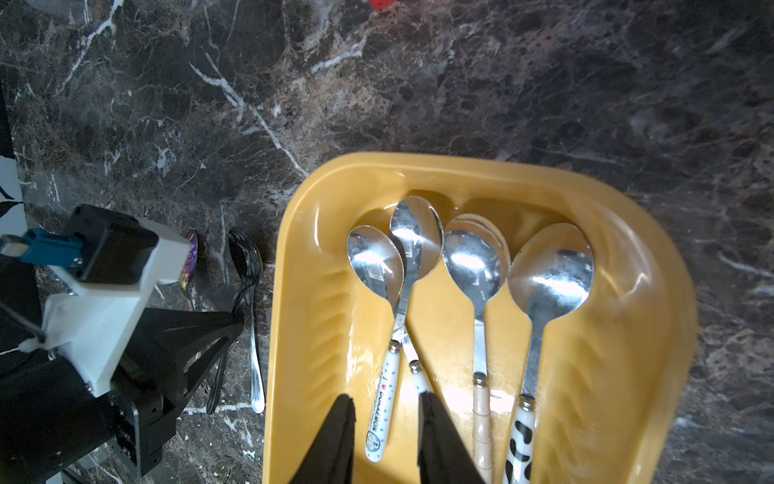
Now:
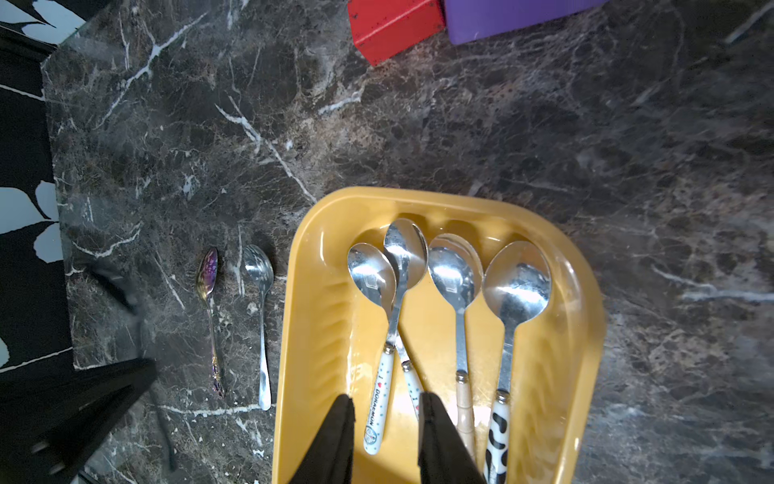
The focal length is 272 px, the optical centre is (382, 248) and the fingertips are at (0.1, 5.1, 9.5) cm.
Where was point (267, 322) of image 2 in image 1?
[256, 315]
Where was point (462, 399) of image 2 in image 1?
[480, 405]
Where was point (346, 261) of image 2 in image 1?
[346, 247]
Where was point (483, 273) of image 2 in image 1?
[511, 261]
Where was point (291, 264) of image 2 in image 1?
[281, 249]
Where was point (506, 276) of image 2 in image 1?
[539, 265]
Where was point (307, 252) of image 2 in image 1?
[299, 235]
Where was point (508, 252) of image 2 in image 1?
[544, 236]
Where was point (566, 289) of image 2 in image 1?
[620, 278]
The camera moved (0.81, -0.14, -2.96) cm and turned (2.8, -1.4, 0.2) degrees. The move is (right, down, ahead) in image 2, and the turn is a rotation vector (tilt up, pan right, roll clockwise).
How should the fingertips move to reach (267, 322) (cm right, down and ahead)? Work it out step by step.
Same point in image 1: (256, 315)
Lens distortion: small
Corrected for the turn = (256, 315) rotated by (-2.8, 1.4, -0.2) degrees = (263, 329)
Parallax in y = 329 − 322 = 7 px, too small to triangulate
Depth by eye ≈ 28.1 cm
Right of the camera ≈ -11.9 cm
Down from the camera ≈ 7.2 cm
From the fingertips = (right, down, depth) − fingertips = (-11.9, 7.2, 28.1) − (0.1, 5.1, 9.5) = (-12.0, 2.1, 18.6) cm
Is that point where the fingertips would close? no
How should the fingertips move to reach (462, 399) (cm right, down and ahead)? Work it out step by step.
Same point in image 1: (480, 405)
Lens distortion: small
Corrected for the turn = (480, 405) rotated by (-2.8, 1.4, -0.2) degrees = (491, 424)
Parallax in x = 491 − 462 = 29 px
Pixels from centre = 491 − 382 = 109 px
Depth = (focal length × move right − pixels from centre × move ahead) ÷ parallax = (272 × 0.81 − 109 × (-2.96)) ÷ 29 = (220.32 − (-322.64)) ÷ 29 = 542.96 ÷ 29 = 18.7 cm
Right of the camera ≈ 5.5 cm
Down from the camera ≈ 9.7 cm
From the fingertips = (right, down, depth) − fingertips = (5.5, 9.7, 18.7) − (0.1, 5.1, 9.5) = (5.4, 4.6, 9.2) cm
Is that point where the fingertips would close? no
